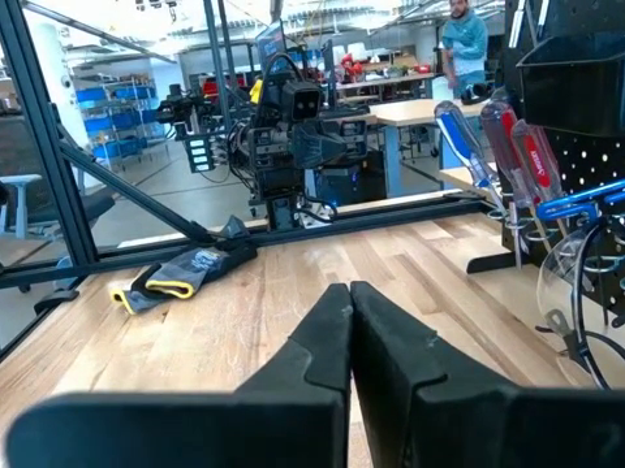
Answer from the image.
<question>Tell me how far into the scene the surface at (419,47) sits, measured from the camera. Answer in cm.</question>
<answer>442.2 cm</answer>
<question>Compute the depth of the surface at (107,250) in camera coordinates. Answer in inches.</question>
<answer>29.7 in</answer>
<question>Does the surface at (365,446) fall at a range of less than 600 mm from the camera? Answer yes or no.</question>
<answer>yes</answer>
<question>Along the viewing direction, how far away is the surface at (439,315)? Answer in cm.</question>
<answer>45.4 cm</answer>
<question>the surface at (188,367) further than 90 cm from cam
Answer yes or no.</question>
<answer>no</answer>
